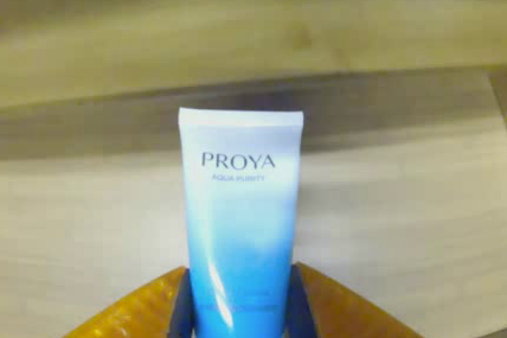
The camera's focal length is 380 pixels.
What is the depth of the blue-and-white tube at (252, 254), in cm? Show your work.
Actual size ≈ 3.4 cm
Opposite edges: (187, 252), (292, 256)
Size in pixels = √((292 − 187)² + (256 − 252)²) = 105 px
Distance from the camera = focal length × actual size / size in pixels = 380 × 3.4 / 105 = 12.3 cm
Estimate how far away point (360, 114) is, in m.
0.289
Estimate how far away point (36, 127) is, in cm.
29.3
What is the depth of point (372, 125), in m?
0.284
